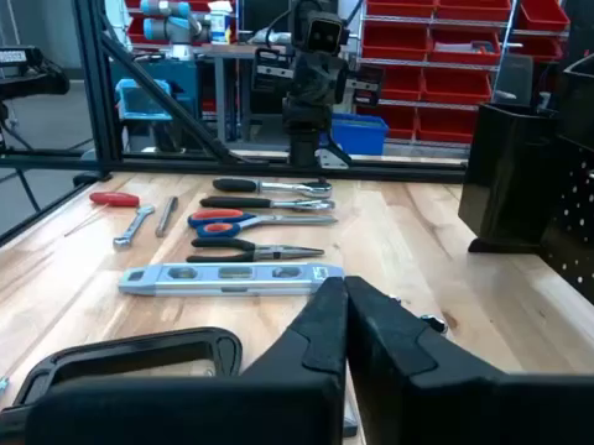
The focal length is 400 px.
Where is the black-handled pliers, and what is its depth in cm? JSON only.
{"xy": [256, 252], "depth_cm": 46.2}
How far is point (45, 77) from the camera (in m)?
0.835
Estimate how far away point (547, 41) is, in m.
3.561
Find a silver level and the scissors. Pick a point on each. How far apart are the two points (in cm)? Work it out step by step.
Silver level: pixel (215, 278), depth ~ 40.0 cm
Scissors: pixel (220, 223), depth ~ 53.1 cm
Offset in the image plane ~ 6.0 cm
Depth offset = 53.1 - 40.0 = 13.1 cm
Distance = sqrt(offset in the image plane**2 + depth offset**2) = sqrt(6.0**2 + 13.1**2) = 14.4 cm
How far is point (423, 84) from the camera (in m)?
3.349
